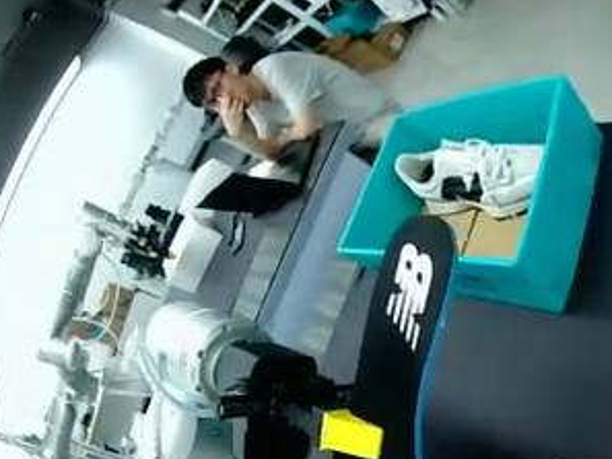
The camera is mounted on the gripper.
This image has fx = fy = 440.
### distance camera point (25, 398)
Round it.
Approximately 380 centimetres.

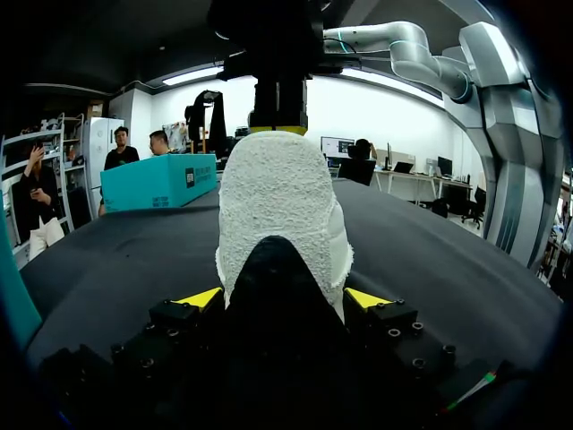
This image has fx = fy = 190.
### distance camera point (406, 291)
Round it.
Approximately 14 centimetres.

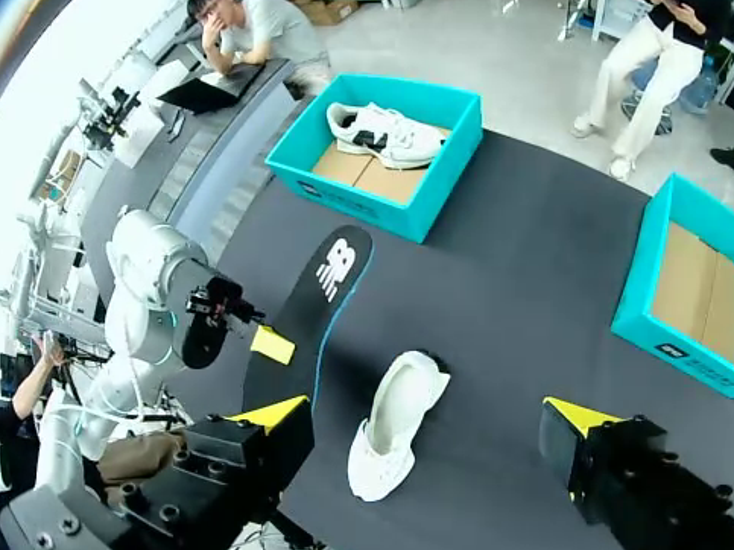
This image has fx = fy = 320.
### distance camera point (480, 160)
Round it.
Approximately 63 centimetres.

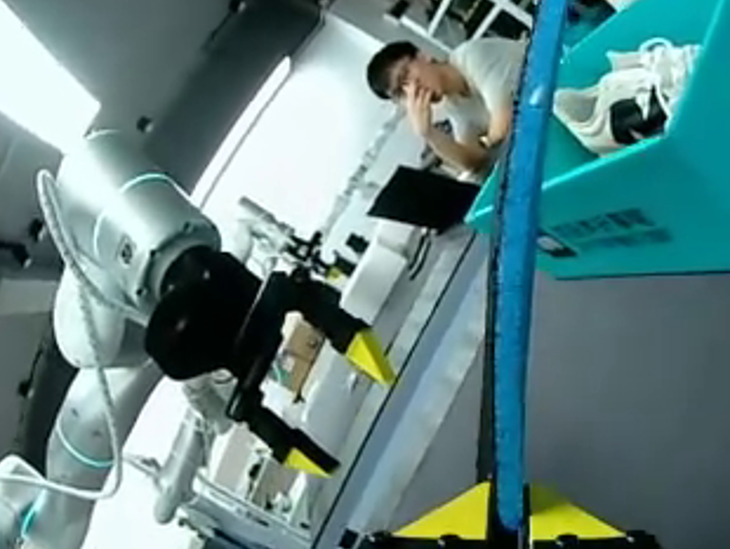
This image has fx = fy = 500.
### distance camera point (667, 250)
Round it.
Approximately 34 centimetres.

